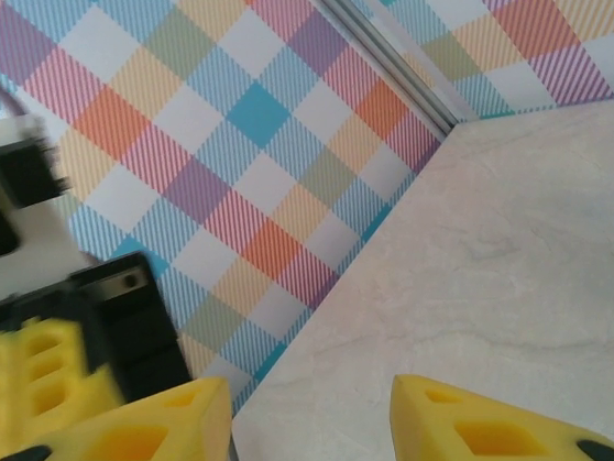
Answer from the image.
Tell me the distance from the viewpoint to the plaid wall at (230,134). (Unit: cm) Use a full sentence.
Answer:
The distance between the lens and the plaid wall at (230,134) is 76.7 centimeters.
Work out whether the surface at (612,6) or the surface at (309,132) is the more distant one. Use a full sentence.
Answer:
For the surface at (612,6) versus the surface at (309,132), the deeper object is the surface at (309,132).
Let me check the distance from the plaid wall at (230,134) to the surface at (496,118). (Unit: cm) Use a full sentence.
Answer:
The segment joining the plaid wall at (230,134) and the surface at (496,118) has a length of 46.2 centimeters.
